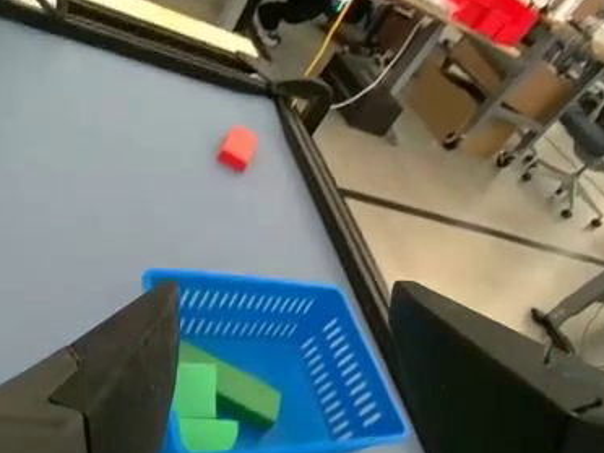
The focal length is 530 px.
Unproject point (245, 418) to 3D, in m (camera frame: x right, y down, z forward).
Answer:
(-0.035, 0.117, 0.320)

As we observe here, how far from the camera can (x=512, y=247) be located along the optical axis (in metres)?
2.988

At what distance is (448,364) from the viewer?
85mm

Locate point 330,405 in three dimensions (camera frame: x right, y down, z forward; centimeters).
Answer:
(1.7, 11.8, 35.6)

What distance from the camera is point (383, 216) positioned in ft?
8.035

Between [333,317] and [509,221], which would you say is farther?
[509,221]

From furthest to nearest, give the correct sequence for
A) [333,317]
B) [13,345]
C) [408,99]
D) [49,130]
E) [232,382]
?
[408,99], [49,130], [333,317], [232,382], [13,345]

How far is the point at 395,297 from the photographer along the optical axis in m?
0.105

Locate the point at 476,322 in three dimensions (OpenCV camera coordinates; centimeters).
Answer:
(2.7, 1.5, 8.7)

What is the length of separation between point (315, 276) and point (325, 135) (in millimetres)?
2331

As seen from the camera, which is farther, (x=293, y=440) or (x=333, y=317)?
(x=333, y=317)

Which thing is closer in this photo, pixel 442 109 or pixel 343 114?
pixel 343 114

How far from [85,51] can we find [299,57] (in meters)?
2.942

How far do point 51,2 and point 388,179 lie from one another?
2.362 meters

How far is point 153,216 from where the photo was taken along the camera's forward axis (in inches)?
16.05

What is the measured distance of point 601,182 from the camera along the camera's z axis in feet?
15.043

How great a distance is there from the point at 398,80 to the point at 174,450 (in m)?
3.152

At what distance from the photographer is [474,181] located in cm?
344.0

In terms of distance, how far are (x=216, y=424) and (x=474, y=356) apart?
0.225m

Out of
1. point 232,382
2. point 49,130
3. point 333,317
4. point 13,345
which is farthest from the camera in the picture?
point 49,130

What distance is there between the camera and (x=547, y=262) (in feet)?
10.217

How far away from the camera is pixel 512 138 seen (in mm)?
3899

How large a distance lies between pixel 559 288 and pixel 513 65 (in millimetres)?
1316
